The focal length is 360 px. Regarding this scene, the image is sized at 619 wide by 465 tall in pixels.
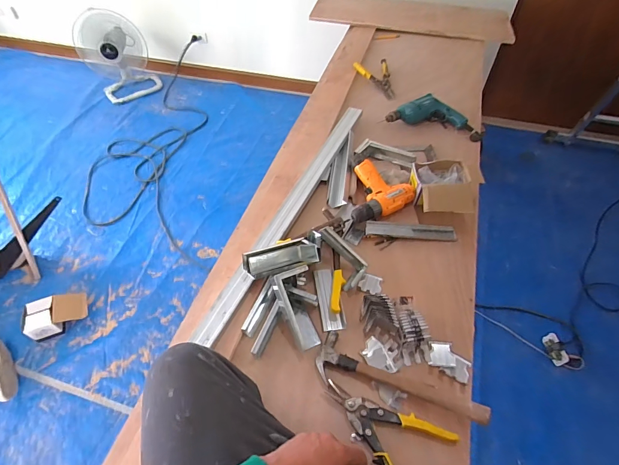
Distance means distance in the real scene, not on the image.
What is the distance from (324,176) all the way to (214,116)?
176.6 cm

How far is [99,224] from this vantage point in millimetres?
1897

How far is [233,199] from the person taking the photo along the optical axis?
197.7 centimetres

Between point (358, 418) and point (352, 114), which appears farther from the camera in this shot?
point (352, 114)

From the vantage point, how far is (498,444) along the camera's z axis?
3.954 feet

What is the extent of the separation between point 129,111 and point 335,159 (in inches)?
81.95

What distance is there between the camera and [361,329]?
0.761m

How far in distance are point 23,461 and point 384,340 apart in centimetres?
137.2

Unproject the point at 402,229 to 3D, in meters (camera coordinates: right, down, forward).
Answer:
(0.245, -0.007, 0.940)

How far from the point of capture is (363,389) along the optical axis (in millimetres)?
688

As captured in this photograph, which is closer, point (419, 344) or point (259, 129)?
point (419, 344)

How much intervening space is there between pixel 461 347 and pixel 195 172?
70.83 inches

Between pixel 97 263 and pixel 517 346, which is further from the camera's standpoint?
pixel 97 263

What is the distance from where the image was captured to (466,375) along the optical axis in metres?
0.704

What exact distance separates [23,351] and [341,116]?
158.4cm

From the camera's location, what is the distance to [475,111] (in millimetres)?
1282

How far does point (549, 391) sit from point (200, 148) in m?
2.164

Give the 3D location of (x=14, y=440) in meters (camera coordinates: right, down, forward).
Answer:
(-1.049, 0.739, 1.270)

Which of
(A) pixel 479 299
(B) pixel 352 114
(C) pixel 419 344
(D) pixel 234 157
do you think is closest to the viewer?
(C) pixel 419 344

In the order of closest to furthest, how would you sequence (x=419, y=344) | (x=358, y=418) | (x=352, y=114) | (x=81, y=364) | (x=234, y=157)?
(x=358, y=418)
(x=419, y=344)
(x=352, y=114)
(x=81, y=364)
(x=234, y=157)

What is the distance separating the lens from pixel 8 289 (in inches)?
67.12

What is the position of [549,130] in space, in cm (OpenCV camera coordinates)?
(159.2, -67.6, 236.8)

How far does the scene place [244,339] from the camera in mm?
749
